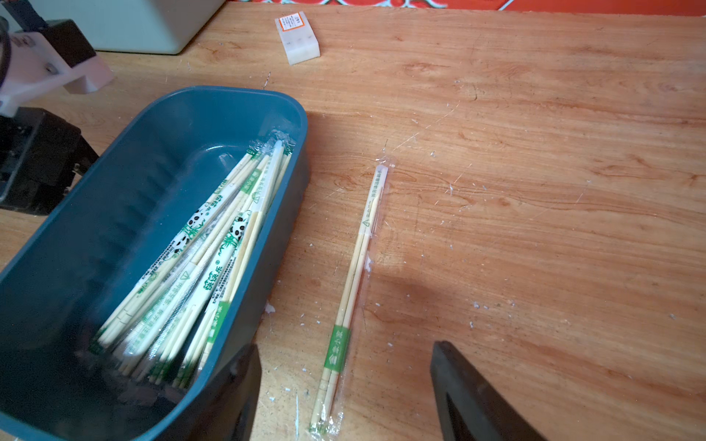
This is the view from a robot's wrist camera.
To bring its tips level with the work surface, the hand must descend 96 mm.
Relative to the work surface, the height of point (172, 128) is 42 mm.
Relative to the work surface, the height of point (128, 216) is 25 mm.
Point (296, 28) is 18 mm above the work surface.
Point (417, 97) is 0 mm above the work surface.
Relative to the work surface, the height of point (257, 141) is 16 mm.
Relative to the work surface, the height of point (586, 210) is 0 mm.
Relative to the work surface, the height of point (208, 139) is 17 mm.
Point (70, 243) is 47 mm above the work surface.
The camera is 203 mm above the work surface.
